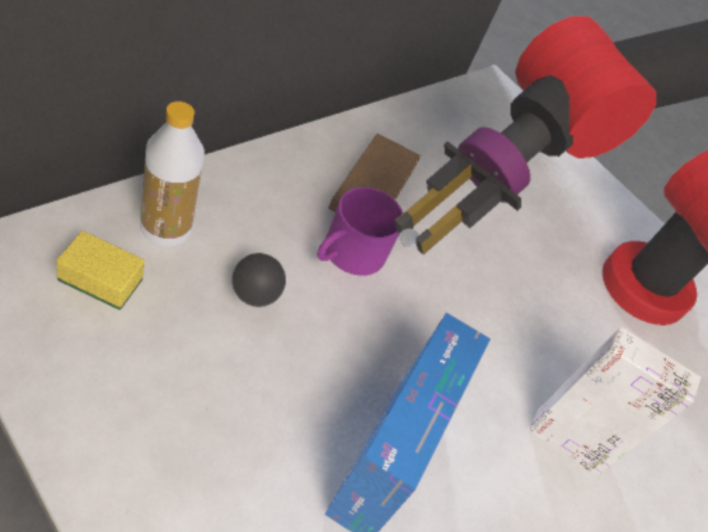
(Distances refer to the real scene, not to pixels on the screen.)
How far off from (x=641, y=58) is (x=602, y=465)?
464 mm

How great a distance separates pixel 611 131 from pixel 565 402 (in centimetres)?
30.6

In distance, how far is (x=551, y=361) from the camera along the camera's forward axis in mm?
1028

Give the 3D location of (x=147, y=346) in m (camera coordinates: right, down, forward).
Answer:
(-0.239, 0.093, 0.875)

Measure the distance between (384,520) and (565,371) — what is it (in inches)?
15.11

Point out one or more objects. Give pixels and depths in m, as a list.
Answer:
- box [614,402]: 0.847 m
- sponge [100,270]: 0.872 m
- bottle [171,178]: 0.876 m

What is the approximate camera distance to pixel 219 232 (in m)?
1.01

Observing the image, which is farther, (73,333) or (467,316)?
(467,316)

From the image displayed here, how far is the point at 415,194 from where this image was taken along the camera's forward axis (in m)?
1.16

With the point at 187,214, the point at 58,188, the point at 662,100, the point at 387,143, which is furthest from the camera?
the point at 387,143

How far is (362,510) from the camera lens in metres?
0.76

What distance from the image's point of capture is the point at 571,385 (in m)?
0.88

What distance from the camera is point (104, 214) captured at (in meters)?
0.97

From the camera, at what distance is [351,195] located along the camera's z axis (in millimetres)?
1018

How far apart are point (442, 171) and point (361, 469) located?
313 mm

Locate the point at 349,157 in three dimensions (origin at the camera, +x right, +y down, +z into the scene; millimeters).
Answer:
(-7, -165, 1166)

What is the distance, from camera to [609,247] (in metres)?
1.20

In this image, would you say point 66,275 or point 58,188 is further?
point 58,188
